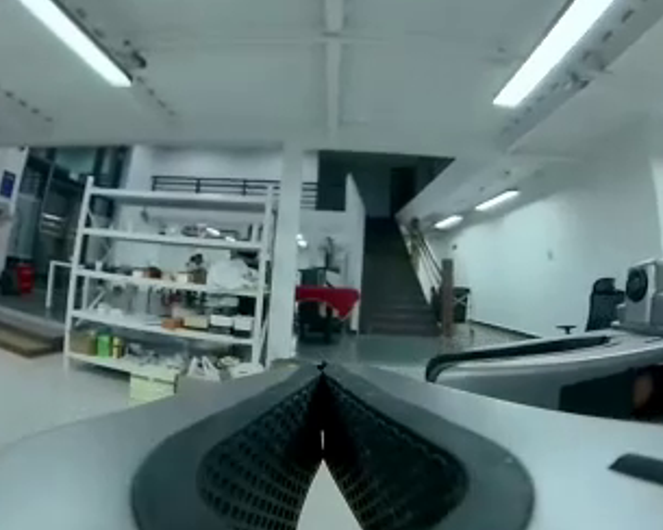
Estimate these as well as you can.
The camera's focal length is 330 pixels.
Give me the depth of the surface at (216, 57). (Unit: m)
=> 2.362 meters
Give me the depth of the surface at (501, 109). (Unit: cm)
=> 305.6 centimeters
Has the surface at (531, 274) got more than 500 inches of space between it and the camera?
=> no
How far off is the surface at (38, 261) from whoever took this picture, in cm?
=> 516.9 centimeters
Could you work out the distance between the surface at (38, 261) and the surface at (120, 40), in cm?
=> 550.7 centimeters
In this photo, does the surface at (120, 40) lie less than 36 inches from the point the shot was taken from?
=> no
